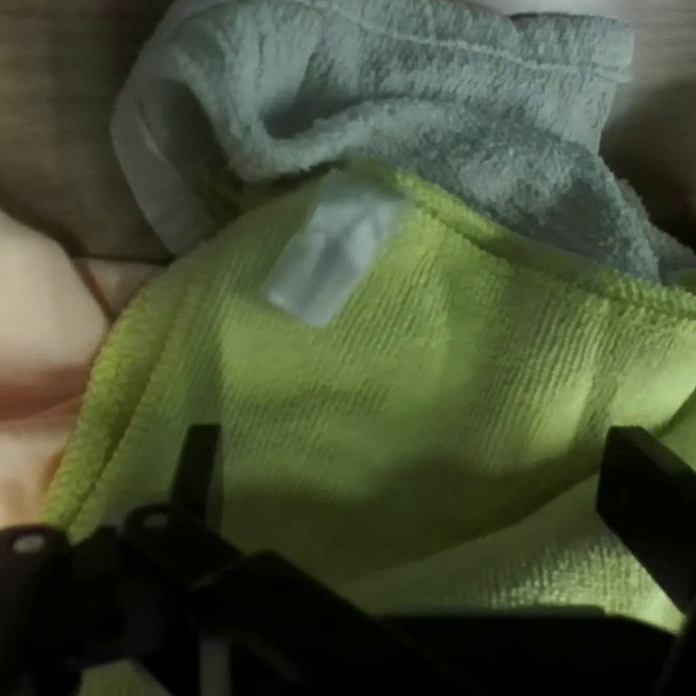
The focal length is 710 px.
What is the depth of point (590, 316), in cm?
16.5
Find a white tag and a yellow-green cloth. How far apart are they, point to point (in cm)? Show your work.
White tag: pixel (357, 214), depth ≈ 15.7 cm
Yellow-green cloth: pixel (417, 417), depth ≈ 17.0 cm
Difference in the image plane ≈ 4.9 cm
Depth difference = 17.0 − 15.7 = 1.3 cm
Total distance = √(difference in the image plane² + depth difference²) = √(4.9² + 1.3²) = 5.1 cm
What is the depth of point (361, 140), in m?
0.164
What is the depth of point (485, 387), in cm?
17.2
